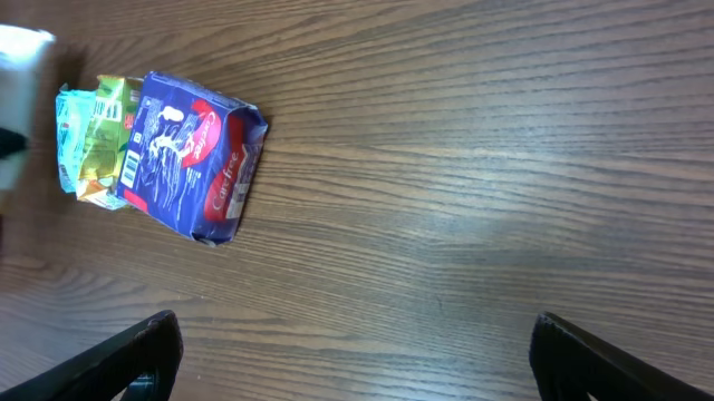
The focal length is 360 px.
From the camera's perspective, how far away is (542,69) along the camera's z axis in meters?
0.263

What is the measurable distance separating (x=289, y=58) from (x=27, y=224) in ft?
1.455

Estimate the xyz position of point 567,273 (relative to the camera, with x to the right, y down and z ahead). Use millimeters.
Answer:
(151, 53, 253)

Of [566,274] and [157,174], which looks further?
[157,174]

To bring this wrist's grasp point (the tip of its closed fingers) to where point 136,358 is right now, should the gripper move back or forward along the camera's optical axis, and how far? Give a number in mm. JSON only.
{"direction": "back", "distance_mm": 18}

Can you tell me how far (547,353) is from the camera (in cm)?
8.7

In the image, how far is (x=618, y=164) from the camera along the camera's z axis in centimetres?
24.4

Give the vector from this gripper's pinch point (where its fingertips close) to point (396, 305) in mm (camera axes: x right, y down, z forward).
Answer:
(36, 54, 203)

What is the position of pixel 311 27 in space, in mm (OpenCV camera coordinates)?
(-39, -159, 334)

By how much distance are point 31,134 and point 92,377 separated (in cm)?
59.0

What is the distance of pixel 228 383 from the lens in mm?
358

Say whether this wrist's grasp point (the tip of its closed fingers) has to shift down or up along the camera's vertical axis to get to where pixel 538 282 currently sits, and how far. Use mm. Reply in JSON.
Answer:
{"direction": "down", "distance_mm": 26}

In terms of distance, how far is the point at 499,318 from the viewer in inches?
10.58

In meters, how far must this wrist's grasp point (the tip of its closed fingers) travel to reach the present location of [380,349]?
0.227

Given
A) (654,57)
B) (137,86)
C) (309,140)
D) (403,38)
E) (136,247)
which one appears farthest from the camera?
(136,247)

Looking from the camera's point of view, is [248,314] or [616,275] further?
[248,314]

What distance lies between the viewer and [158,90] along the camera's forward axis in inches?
12.74

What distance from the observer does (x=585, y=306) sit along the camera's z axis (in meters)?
0.249

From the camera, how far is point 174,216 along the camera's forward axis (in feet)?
1.035

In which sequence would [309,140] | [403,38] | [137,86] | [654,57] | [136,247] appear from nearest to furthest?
[654,57], [403,38], [309,140], [137,86], [136,247]

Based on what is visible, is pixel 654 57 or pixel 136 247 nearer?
pixel 654 57

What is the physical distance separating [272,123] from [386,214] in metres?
0.143

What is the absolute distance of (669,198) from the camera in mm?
233

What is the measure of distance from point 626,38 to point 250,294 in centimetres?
36.7

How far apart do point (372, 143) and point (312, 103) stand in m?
0.070

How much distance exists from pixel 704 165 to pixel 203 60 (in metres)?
0.430

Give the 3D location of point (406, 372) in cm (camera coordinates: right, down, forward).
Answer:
(4.3, 14.2, 29.3)
